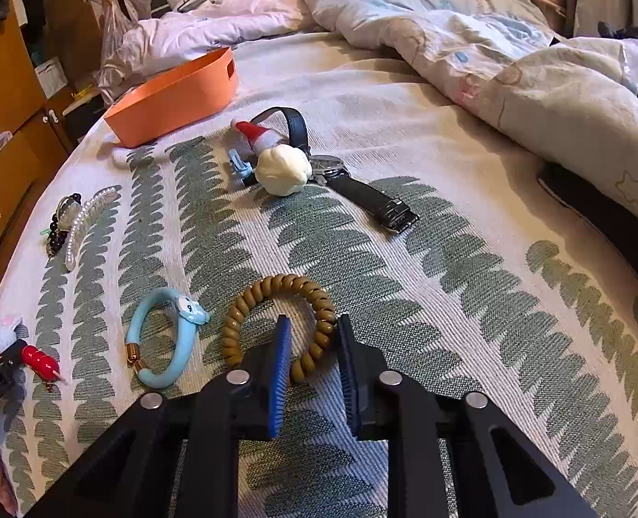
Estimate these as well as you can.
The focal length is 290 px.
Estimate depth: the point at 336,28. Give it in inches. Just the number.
21.3

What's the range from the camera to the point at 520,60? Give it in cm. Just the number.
18.4

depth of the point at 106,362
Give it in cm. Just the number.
14.6

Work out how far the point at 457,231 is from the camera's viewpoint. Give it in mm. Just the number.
161

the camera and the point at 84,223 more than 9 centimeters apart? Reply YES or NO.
YES.

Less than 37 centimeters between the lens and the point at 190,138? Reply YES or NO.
YES.

